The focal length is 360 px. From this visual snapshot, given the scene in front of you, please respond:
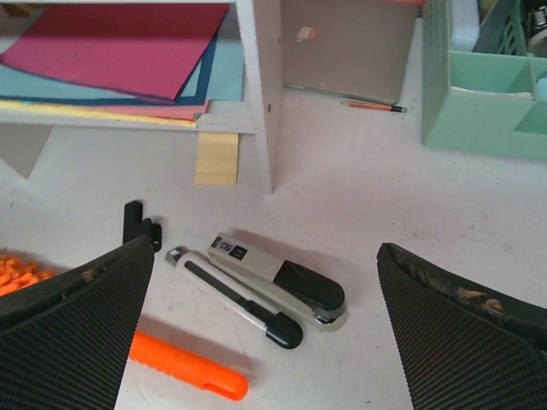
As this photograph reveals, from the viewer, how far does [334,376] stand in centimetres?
33.2

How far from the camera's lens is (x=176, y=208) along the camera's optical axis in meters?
0.43

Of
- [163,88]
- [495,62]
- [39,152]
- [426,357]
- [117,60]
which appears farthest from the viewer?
[39,152]

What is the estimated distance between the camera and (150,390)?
1.097ft

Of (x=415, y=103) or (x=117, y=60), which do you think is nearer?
(x=117, y=60)

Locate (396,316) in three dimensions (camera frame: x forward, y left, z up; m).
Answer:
(0.119, -0.041, -0.037)

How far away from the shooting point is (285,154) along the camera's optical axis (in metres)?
0.45

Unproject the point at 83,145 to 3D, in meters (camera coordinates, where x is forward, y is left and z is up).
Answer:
(0.479, 0.257, 0.080)

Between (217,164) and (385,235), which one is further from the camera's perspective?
(217,164)

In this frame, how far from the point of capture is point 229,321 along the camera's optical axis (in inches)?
14.21

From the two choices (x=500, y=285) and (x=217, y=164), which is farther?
(x=217, y=164)

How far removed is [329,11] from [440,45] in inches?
8.01

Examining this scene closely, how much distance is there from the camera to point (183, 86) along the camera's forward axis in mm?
334

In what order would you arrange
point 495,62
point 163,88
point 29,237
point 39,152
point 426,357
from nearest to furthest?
1. point 426,357
2. point 163,88
3. point 495,62
4. point 29,237
5. point 39,152

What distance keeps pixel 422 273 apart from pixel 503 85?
40.6cm

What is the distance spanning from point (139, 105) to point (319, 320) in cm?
26.6

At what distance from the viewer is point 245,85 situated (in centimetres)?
34.4

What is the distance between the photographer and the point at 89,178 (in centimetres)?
45.3

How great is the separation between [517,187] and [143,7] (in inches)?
18.51

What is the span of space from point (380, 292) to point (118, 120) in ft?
1.00

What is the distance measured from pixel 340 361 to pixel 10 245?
392mm

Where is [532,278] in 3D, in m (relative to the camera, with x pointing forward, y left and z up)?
(0.365, -0.263, -0.075)

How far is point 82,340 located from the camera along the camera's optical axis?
9.4 centimetres
